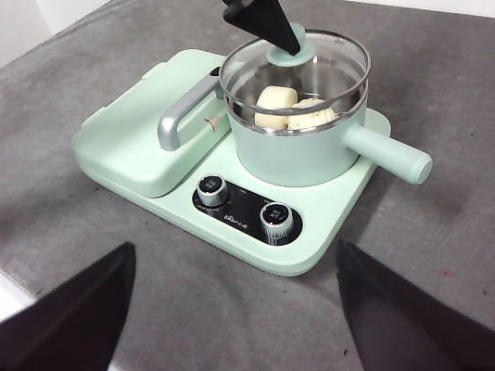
The axial distance from the jaws to the smooth rounded cream-white block bun seen at (274, 97) is 361 mm.
With the gripper as reference, the smooth rounded cream-white block bun seen at (274, 97) sits to the right.
